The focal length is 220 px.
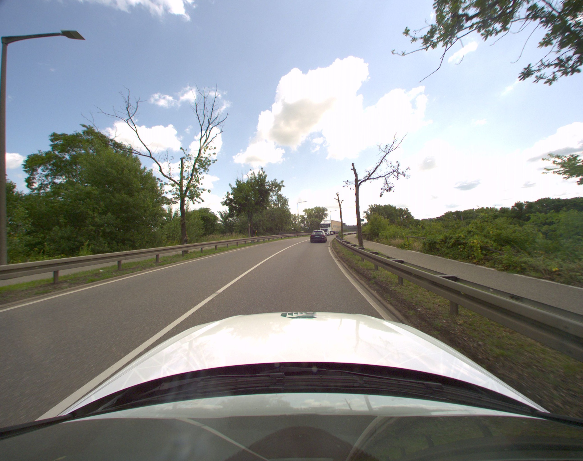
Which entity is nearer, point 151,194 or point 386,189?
point 386,189

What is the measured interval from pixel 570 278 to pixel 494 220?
4.36 m

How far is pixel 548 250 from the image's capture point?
258 inches

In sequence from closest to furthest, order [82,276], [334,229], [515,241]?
[82,276] → [515,241] → [334,229]

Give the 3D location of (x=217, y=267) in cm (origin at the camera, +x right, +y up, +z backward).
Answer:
(-327, -157, -911)

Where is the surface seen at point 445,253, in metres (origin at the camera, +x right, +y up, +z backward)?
(6.63, -1.06, -9.67)

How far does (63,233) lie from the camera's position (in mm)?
12574

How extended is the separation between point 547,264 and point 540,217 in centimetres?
245

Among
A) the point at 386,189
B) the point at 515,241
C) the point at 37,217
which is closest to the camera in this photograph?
the point at 515,241

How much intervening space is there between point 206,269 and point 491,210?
1160cm

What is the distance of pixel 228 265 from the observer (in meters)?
9.70

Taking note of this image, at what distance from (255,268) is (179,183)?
27.9ft

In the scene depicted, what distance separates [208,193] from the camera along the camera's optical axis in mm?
13942

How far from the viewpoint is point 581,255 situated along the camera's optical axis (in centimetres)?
746

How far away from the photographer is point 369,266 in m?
7.98

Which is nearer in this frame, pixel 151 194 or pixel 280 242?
pixel 151 194

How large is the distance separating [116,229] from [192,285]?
1294cm

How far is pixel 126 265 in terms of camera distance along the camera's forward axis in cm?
920

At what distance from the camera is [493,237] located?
786 centimetres

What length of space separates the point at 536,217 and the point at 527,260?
7.08ft

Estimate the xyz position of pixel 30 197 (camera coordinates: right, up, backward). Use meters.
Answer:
(-18.21, 2.15, -15.00)

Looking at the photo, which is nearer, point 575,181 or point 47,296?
point 47,296

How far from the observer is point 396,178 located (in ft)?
40.2
